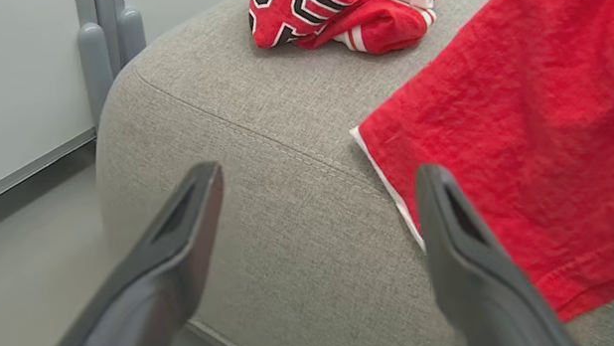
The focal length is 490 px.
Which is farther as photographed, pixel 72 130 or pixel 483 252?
pixel 72 130

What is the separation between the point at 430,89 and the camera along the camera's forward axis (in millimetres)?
277

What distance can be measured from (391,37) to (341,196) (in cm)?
13.5

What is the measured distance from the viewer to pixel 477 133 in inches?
10.57

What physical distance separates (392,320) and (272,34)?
22.3 cm

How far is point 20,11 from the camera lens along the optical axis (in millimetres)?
550

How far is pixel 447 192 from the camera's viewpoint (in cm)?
9.6

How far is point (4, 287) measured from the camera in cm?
58.8

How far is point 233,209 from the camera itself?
0.351 metres

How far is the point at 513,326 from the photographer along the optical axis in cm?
6.9

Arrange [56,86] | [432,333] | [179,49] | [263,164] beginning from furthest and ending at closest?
1. [56,86]
2. [179,49]
3. [263,164]
4. [432,333]

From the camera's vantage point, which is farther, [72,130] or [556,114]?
[72,130]

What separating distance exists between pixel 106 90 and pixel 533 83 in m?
0.612

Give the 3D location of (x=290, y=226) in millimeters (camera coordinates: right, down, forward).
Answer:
(-10, 36, 332)

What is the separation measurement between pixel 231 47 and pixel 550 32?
0.245 meters

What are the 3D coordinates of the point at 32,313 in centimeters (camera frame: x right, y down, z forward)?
(-32.2, 16.5, 56.9)

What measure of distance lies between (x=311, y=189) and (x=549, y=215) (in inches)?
5.64

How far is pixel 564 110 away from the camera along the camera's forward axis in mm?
237

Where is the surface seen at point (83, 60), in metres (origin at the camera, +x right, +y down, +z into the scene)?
(-0.304, -0.155, 0.653)

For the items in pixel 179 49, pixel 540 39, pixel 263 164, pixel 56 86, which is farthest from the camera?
pixel 56 86

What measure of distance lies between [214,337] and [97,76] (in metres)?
0.422

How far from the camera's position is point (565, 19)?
0.757ft

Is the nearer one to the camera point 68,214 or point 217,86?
point 217,86
